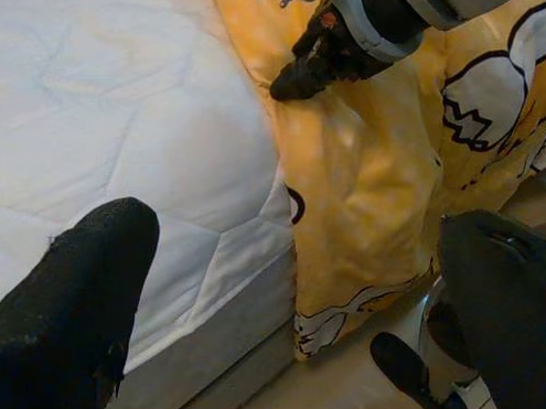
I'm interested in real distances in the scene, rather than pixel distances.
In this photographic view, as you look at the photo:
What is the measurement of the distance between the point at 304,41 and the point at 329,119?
0.066 metres

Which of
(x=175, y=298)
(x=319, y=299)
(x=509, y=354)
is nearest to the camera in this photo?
(x=509, y=354)

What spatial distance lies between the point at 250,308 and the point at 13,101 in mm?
272

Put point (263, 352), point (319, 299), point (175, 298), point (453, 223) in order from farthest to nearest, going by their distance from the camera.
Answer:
1. point (263, 352)
2. point (319, 299)
3. point (175, 298)
4. point (453, 223)

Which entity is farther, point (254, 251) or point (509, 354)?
point (254, 251)

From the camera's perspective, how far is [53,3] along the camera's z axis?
410 millimetres

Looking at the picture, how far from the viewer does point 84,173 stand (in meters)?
0.325

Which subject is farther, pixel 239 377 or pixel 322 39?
pixel 239 377

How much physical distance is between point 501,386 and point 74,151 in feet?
1.063

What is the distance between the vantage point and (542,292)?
0.232 ft

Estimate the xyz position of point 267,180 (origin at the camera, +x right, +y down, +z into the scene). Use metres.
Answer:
(-0.004, -0.019, 0.357)

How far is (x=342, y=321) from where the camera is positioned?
1.879 ft

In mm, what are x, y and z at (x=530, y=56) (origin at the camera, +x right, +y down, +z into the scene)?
(239, -138, 420)

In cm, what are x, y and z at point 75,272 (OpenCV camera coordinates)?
(-3.0, 1.1, 6.8)

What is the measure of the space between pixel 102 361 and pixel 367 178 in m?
0.338

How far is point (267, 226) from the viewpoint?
36.9cm

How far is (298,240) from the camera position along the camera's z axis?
39.1 centimetres

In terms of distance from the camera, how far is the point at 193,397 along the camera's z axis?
1.705 feet

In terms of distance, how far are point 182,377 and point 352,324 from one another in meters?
0.270

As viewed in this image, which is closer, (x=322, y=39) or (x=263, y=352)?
(x=322, y=39)

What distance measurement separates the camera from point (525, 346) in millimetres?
72

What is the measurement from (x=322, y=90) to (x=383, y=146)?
7.0cm

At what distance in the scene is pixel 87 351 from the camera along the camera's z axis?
0.220ft
